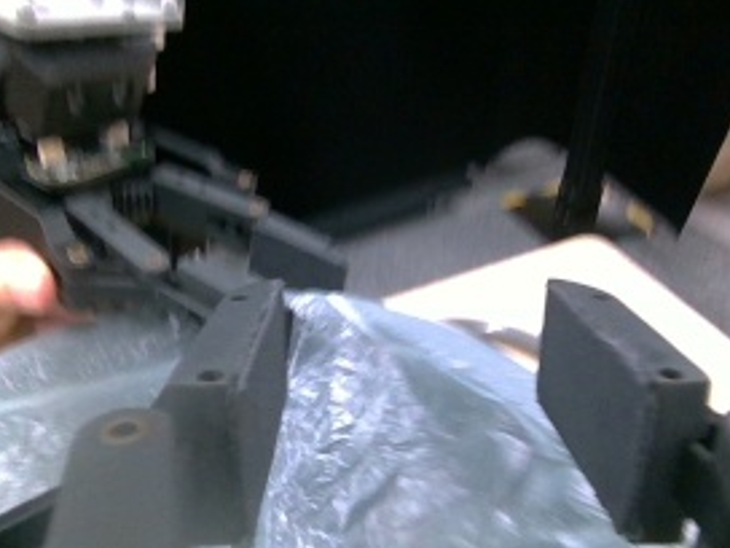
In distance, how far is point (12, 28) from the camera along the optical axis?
0.586 feet

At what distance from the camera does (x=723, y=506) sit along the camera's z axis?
2.57 inches

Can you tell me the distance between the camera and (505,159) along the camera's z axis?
5.931 ft

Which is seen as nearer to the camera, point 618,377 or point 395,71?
point 618,377

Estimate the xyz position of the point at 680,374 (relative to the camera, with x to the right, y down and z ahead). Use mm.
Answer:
(40, 13, 73)

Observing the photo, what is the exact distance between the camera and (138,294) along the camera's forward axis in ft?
0.596

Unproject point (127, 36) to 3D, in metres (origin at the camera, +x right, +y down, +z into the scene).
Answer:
(-0.085, -0.085, 0.208)

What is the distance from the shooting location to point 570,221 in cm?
178.7

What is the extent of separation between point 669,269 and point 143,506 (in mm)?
1756

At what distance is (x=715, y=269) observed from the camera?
5.166 ft

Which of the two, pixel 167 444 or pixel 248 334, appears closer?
pixel 167 444

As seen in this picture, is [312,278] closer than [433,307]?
Yes

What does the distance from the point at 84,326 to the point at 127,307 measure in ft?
0.122

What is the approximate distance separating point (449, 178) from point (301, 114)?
1.765 feet

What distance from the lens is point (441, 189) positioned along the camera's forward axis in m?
1.735

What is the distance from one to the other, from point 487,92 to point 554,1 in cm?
27.1

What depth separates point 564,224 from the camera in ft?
5.832
